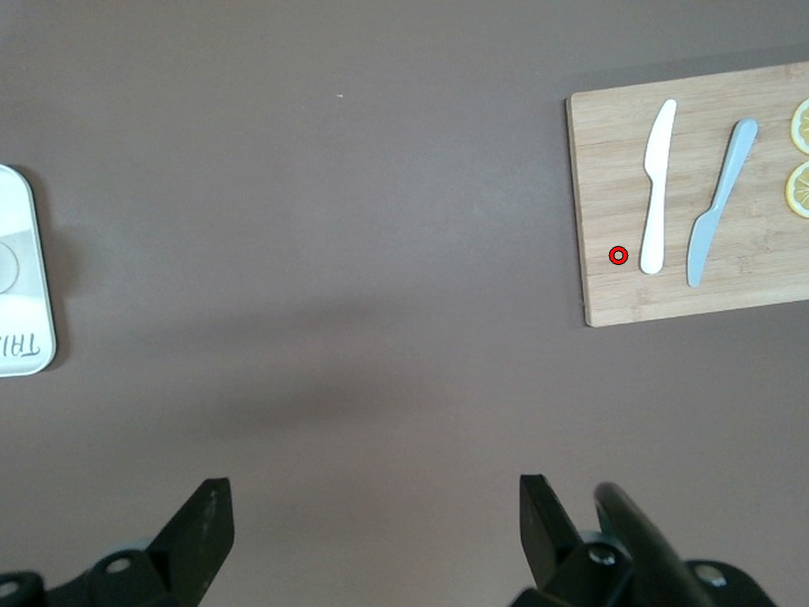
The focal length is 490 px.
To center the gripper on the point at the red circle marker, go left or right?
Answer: Right
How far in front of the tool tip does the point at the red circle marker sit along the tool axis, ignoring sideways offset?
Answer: About 35 centimetres
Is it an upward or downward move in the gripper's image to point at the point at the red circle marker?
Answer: Up
